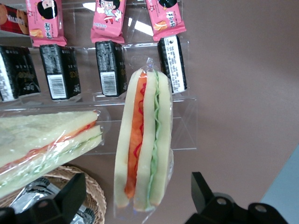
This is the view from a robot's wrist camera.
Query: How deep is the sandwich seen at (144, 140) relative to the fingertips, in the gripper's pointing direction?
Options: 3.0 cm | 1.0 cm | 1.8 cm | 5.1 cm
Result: 3.0 cm
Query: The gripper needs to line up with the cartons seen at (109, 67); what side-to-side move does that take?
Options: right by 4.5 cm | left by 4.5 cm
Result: left by 4.5 cm
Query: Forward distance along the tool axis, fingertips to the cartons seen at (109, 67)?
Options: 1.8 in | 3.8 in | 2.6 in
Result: 3.8 in
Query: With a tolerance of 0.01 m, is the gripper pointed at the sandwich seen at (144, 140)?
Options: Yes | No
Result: No
